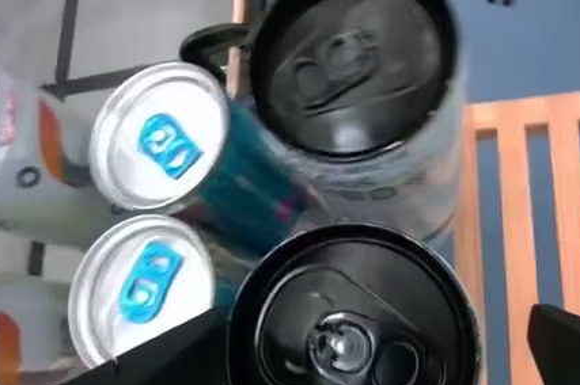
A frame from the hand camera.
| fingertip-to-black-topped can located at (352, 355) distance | 0.017 m |
